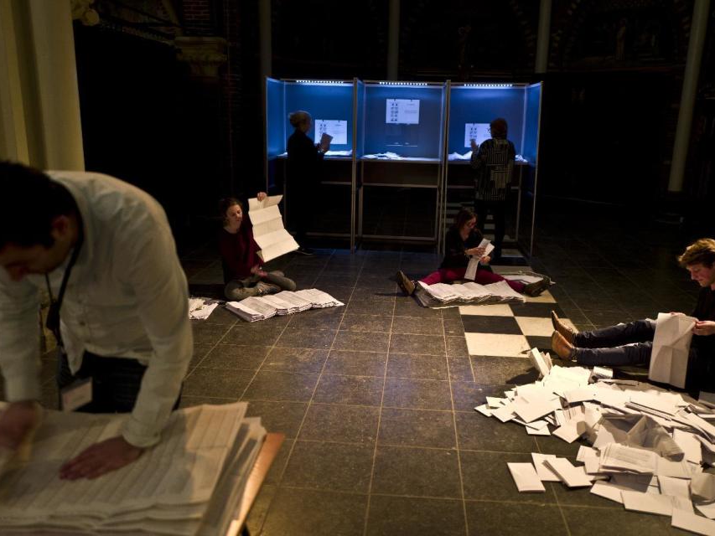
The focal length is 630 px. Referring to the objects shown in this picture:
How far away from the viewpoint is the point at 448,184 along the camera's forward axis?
799 centimetres

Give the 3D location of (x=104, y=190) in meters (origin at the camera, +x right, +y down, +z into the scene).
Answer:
(-0.54, -0.16, 1.34)

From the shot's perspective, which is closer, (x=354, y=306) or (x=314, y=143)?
(x=354, y=306)

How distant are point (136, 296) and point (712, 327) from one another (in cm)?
310

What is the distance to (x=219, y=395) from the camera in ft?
11.8

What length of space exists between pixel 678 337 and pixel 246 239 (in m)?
3.45

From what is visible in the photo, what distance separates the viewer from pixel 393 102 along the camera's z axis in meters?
8.00

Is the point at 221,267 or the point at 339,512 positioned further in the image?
the point at 221,267

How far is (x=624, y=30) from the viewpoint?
1102 centimetres

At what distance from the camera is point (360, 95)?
8.03 m

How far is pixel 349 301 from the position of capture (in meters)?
5.43

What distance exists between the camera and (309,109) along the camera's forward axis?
325 inches

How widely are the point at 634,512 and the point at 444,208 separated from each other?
5.10 m

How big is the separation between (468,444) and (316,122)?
5893mm

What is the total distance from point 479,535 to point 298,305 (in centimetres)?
301

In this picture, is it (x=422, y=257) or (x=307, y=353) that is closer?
(x=307, y=353)

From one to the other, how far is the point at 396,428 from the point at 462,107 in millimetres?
6009

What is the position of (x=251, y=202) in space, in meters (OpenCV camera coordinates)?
(-0.93, -0.58, 5.55)

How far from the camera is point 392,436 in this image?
10.4ft

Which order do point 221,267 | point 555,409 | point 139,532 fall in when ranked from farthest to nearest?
point 221,267
point 555,409
point 139,532

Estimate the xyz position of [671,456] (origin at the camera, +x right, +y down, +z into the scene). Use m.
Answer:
(1.45, 0.87, 2.88)

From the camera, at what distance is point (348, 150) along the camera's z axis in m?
8.35

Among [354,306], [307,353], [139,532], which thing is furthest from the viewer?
[354,306]
